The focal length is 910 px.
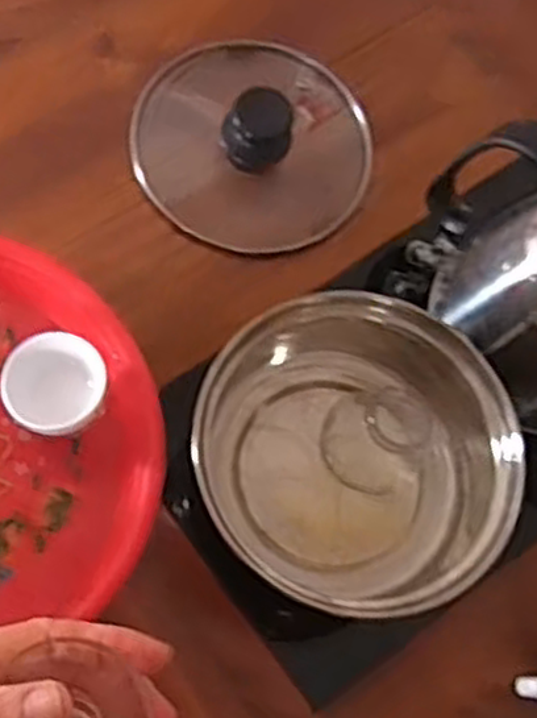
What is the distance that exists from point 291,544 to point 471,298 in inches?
6.81

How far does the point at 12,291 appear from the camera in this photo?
1.667ft

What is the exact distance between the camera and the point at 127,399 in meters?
0.512

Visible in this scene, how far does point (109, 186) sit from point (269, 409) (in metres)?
0.181

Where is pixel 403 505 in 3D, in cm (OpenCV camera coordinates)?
(7.2, 8.1, 50.8)

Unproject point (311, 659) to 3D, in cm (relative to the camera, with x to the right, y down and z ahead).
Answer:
(2.6, 19.0, 56.7)

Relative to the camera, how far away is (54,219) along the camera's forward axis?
56.0cm

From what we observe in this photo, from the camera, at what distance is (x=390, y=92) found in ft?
2.144

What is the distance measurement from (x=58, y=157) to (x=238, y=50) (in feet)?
0.449

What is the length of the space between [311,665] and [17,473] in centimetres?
22.2

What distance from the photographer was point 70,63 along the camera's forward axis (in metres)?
0.604

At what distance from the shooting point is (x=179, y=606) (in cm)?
50.8

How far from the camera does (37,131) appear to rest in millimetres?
585

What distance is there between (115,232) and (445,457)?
23.9 centimetres

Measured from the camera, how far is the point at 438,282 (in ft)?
1.889

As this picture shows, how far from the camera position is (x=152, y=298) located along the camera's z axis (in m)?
0.555

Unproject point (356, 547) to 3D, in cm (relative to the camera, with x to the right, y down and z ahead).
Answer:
(4.6, 10.2, 49.4)

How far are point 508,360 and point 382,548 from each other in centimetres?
13.6
